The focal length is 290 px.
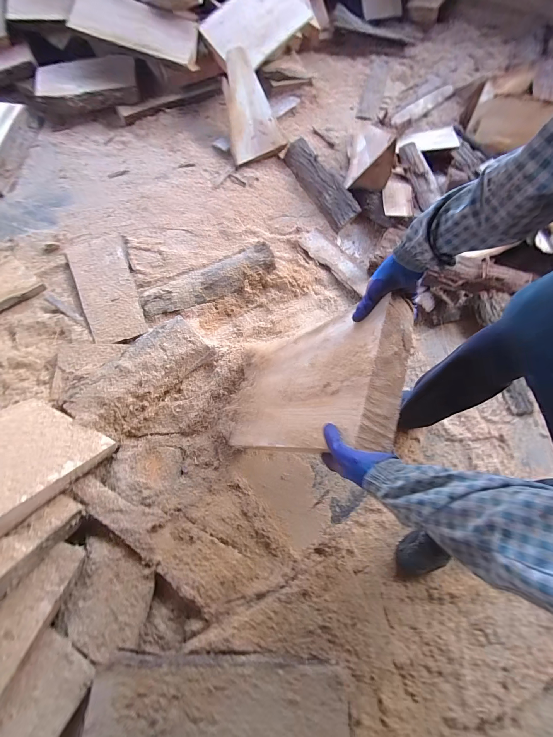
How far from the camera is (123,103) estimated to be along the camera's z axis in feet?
4.677

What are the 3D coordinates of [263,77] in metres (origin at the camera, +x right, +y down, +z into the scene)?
(-0.064, -1.486, 1.474)

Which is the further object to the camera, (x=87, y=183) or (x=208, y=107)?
(x=208, y=107)

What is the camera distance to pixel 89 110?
1.412m

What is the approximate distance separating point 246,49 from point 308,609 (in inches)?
86.66

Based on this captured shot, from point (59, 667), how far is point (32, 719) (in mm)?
70

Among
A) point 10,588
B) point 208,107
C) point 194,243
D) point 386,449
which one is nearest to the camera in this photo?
point 386,449

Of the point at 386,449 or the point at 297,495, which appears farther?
the point at 297,495

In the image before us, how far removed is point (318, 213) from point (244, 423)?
984 mm

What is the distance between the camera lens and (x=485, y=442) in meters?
0.932

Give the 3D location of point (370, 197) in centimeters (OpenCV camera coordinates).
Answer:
(39.1, -71.2, 119.9)

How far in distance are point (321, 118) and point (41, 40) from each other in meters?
1.434

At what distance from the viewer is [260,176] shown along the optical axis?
4.359 ft

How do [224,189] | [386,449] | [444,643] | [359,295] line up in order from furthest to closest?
[224,189] > [359,295] > [444,643] > [386,449]

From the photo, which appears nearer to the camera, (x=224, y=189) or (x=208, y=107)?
(x=224, y=189)

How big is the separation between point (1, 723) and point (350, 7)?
3256 millimetres

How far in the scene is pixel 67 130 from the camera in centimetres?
141.7

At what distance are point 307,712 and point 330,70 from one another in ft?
8.563

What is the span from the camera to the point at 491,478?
325mm

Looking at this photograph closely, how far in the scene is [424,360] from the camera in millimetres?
1021

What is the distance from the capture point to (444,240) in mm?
434

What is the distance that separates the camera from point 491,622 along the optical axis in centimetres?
78.1

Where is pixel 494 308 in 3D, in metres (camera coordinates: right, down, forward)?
(0.802, -0.222, 1.064)
